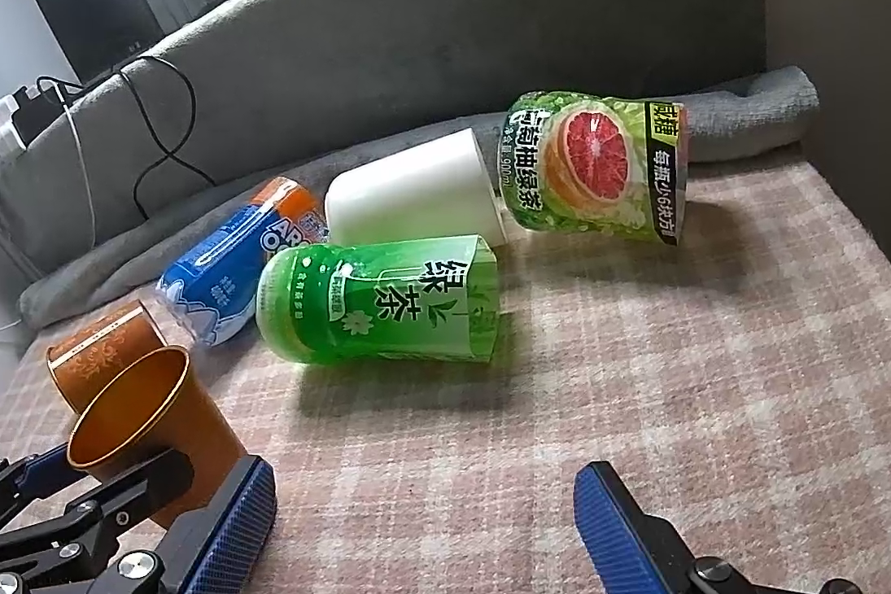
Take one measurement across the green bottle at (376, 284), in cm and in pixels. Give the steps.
Actual size: about 5.4 cm
Endpoints: (376, 244), (378, 356)
Apparent size = sqrt((378 - 376)^2 + (356 - 244)^2) = 112 px
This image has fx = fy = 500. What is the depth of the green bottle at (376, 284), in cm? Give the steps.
Depth = focal length * actual size / apparent size = 500 * 5.4 / 112 = 24.1 cm
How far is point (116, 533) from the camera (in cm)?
13.1
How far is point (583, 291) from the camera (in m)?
0.26
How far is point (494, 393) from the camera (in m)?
0.23
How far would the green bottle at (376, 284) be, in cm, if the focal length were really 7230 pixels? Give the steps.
Depth = focal length * actual size / apparent size = 7230 * 5.4 / 112 = 348.6 cm
